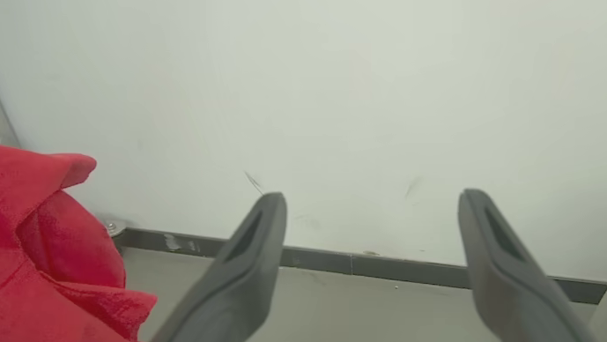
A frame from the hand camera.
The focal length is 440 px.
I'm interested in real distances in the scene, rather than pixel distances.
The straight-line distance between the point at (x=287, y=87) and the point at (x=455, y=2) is 10.1 inches.
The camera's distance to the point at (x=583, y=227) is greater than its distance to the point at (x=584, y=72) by 3.6 inches.
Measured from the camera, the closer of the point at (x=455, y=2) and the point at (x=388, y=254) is the point at (x=455, y=2).
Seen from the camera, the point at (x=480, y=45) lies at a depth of 21.3 inches.
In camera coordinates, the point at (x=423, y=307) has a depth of 27.6 inches.
